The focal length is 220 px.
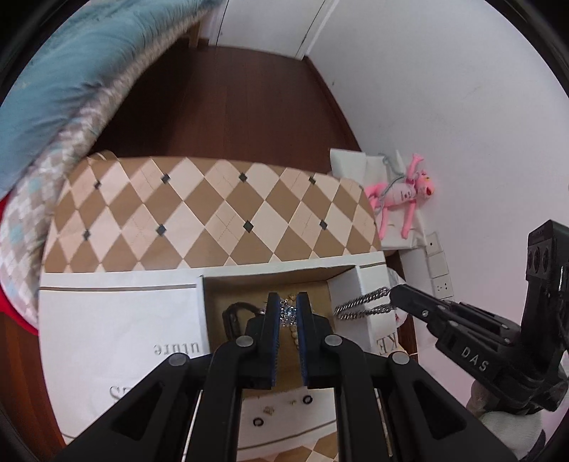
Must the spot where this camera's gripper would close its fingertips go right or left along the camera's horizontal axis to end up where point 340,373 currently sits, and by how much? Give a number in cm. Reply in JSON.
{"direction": "right", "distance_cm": 1.9}

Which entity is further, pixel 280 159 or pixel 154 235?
pixel 280 159

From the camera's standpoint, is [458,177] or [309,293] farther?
[458,177]

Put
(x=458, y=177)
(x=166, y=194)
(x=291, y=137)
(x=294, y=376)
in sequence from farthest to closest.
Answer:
1. (x=291, y=137)
2. (x=458, y=177)
3. (x=166, y=194)
4. (x=294, y=376)

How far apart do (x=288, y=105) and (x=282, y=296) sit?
1.310 m

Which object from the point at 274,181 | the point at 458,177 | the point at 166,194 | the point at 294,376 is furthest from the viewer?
the point at 458,177

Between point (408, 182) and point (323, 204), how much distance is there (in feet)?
1.865

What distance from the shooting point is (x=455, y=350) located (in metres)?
0.083

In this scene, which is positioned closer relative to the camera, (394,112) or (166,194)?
(166,194)

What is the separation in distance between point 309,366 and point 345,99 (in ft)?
5.006

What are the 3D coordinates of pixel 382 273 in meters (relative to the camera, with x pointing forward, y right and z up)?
(0.352, 0.169, -0.056)

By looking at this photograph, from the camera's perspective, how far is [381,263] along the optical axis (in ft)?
1.177

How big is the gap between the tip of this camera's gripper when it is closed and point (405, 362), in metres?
0.082

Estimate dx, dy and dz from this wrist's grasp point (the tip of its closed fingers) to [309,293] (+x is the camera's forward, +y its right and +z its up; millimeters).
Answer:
(159, 32, -36)

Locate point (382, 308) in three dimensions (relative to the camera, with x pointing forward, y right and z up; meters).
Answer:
(0.197, 0.097, -0.067)

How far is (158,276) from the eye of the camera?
232 mm

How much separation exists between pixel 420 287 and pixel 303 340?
2.932ft

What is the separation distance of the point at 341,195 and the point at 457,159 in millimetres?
600

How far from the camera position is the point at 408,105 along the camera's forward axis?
0.740 metres

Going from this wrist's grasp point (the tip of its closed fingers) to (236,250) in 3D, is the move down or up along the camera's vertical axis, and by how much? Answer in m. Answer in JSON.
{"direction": "up", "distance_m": 0.023}

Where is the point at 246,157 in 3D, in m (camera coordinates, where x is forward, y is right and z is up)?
(0.920, -0.178, 0.377)

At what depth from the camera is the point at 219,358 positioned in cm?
6.7

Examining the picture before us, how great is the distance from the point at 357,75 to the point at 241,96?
73.8 cm

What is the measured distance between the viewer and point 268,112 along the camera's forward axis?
1095mm

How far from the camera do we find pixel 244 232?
0.961ft

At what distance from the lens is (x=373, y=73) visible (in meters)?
0.889

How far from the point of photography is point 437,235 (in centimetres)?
69.4
